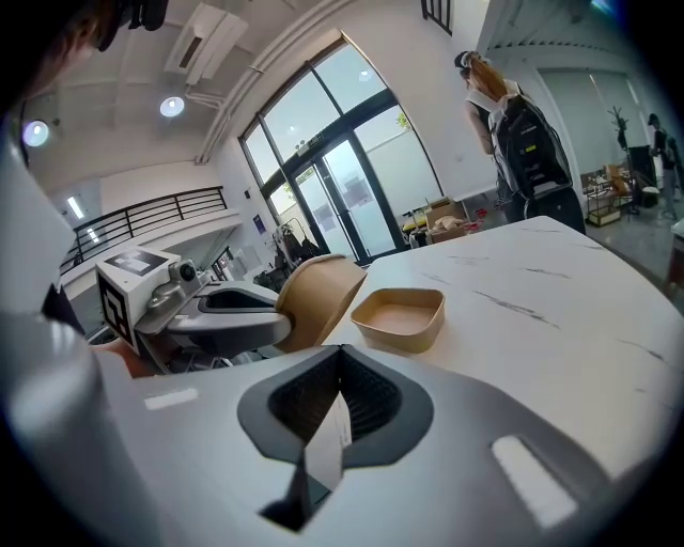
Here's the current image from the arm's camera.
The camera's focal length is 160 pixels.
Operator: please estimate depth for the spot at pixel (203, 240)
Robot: 388.0 centimetres
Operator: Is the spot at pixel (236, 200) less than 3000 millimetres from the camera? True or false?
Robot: false
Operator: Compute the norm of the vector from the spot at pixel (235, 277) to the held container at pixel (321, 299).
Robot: 544.4 centimetres
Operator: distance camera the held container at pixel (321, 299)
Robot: 13.0 centimetres
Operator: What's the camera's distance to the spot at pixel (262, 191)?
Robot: 369.7 centimetres
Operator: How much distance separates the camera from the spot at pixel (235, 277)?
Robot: 446.1 centimetres
